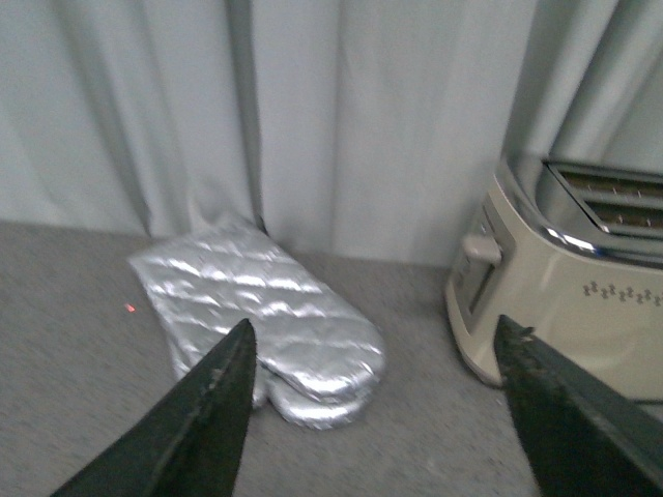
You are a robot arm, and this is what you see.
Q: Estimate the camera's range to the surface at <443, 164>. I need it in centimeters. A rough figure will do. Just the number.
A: 47
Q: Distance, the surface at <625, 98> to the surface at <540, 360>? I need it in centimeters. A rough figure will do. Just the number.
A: 48
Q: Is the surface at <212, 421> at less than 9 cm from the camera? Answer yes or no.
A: Yes
